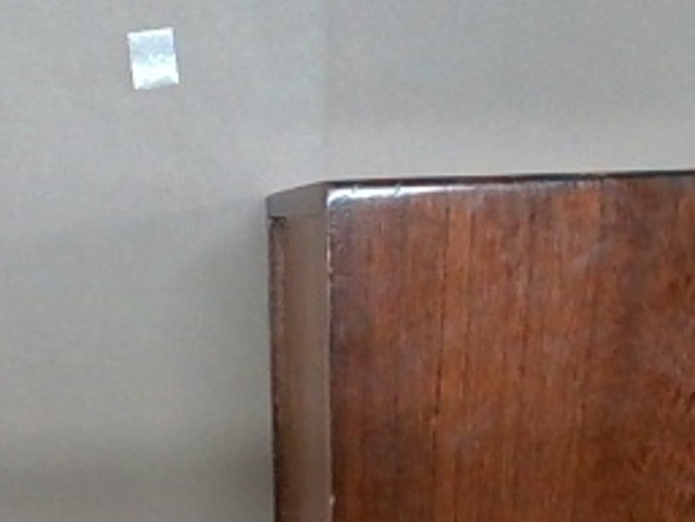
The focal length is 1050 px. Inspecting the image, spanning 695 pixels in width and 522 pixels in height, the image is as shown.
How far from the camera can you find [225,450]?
579 millimetres

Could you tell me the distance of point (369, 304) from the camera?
14.85 inches

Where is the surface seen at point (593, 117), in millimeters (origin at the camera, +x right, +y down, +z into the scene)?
(130, -76, 614)

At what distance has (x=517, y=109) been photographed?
1.987ft

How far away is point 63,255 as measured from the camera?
561mm

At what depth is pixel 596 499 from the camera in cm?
39.6

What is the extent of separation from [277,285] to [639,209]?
0.215 metres

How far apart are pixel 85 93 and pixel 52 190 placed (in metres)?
0.055

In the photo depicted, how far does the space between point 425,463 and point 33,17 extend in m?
0.330

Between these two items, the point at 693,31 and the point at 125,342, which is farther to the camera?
the point at 693,31

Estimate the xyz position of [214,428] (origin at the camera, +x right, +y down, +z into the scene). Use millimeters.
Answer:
(-74, 93, 578)

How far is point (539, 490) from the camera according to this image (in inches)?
15.41

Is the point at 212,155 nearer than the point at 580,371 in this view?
No

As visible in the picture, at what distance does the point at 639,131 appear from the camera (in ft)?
2.029

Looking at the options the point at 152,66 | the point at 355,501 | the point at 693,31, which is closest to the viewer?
the point at 355,501

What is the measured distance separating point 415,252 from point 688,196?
9.8 centimetres

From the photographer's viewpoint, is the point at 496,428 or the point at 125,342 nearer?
the point at 496,428

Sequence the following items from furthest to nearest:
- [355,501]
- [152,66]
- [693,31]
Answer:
[693,31] > [152,66] > [355,501]

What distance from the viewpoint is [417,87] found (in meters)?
0.595

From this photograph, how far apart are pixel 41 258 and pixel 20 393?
0.250 feet

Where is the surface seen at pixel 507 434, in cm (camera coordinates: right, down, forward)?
(5.6, 6.3, 38.8)

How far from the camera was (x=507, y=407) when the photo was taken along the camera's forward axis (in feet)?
1.273

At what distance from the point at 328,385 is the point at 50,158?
10.11 inches
